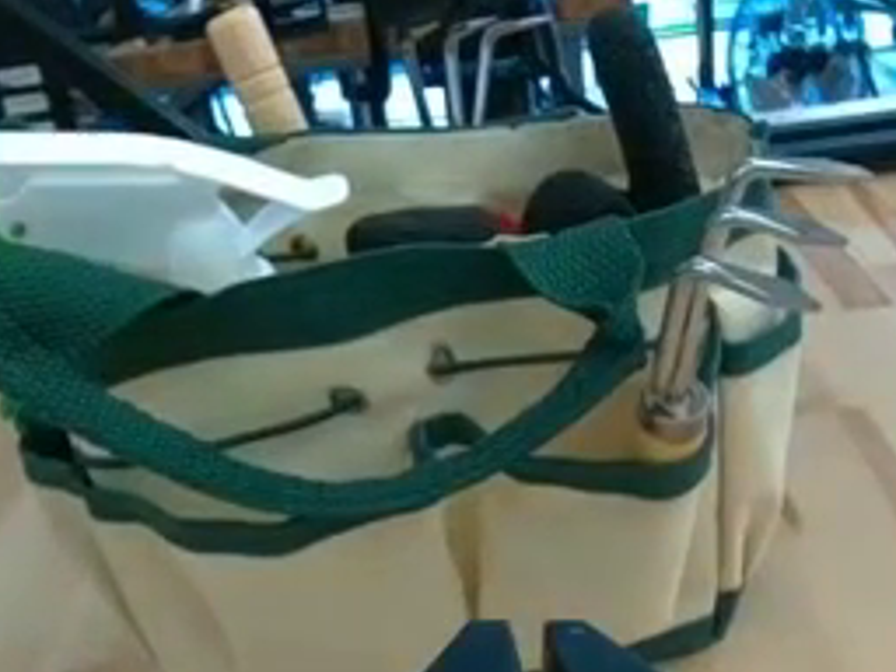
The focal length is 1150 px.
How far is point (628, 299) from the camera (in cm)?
23.4
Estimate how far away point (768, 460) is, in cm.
30.8
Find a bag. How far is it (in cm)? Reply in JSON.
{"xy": [341, 463], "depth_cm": 25.0}
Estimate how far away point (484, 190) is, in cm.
33.3
